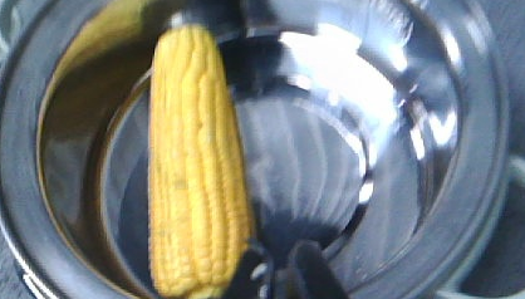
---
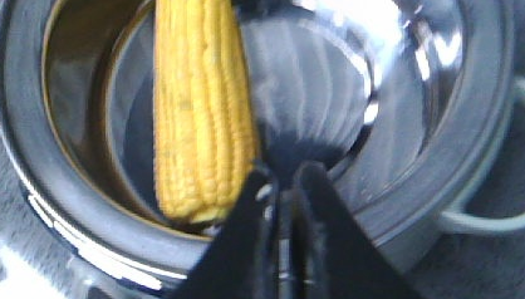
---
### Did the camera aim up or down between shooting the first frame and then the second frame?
down

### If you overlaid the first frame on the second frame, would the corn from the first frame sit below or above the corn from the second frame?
below

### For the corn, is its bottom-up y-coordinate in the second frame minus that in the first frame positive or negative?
positive

